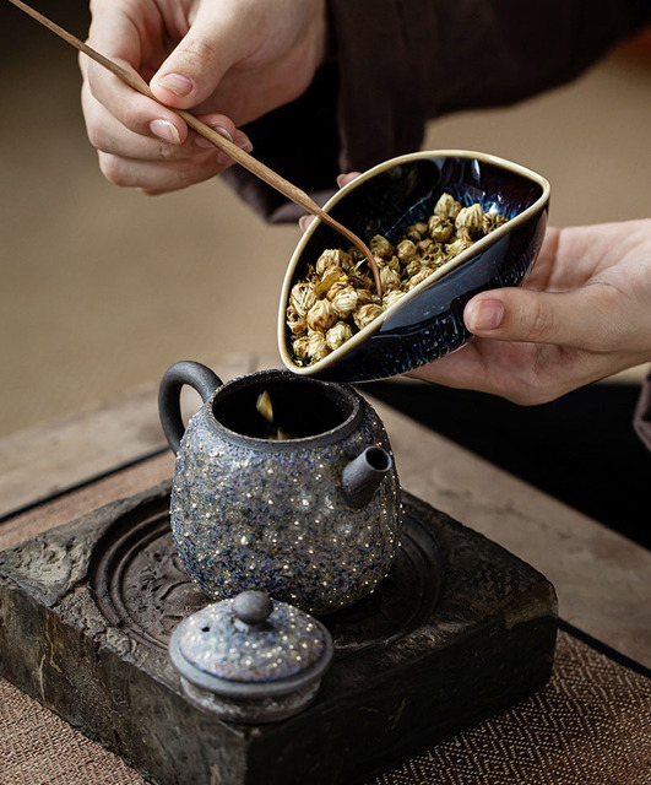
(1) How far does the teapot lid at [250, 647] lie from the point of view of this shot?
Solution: 54.4 centimetres
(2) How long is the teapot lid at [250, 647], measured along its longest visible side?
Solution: 6.0 centimetres
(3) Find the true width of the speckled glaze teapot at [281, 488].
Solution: 12.0 centimetres
